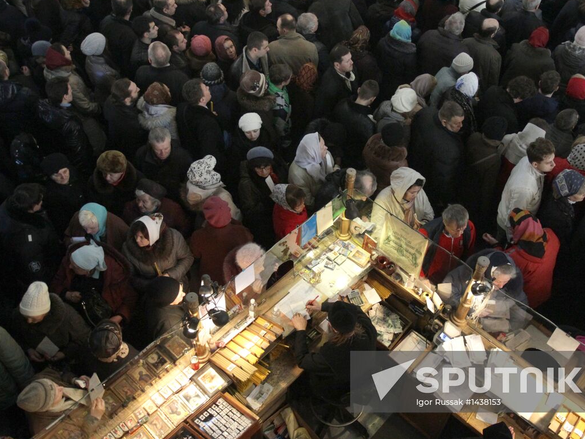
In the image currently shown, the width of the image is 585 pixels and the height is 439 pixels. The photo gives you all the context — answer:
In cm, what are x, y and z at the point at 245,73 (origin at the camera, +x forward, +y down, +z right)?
(630, -176, -56)

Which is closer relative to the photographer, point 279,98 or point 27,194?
point 27,194

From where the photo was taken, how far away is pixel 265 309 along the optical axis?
487cm

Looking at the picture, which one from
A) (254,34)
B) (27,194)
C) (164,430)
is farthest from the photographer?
(254,34)

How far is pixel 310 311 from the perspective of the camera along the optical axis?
4773mm

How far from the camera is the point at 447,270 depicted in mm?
4719

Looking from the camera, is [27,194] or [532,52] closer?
[27,194]

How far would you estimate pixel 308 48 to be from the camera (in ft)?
23.2

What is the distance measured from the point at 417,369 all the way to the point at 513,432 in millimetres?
913

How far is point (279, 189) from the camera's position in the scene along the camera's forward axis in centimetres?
533

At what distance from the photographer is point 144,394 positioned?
4.33 metres

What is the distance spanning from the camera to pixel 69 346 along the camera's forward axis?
484cm

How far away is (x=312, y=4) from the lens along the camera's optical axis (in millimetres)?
7883

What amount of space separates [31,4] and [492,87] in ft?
22.6

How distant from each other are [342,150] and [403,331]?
2.58 metres

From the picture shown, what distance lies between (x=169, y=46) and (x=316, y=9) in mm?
2284

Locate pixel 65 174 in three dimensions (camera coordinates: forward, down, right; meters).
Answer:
(5.61, -0.47, -2.36)

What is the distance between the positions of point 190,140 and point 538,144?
3926 millimetres

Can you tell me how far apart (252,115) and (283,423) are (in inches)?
129

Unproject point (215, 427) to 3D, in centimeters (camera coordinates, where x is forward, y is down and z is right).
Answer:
(421, 162, -60)

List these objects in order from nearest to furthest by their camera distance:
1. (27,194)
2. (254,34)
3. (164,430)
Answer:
1. (164,430)
2. (27,194)
3. (254,34)

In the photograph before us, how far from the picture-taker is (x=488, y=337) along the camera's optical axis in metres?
4.61

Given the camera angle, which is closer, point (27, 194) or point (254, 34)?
point (27, 194)
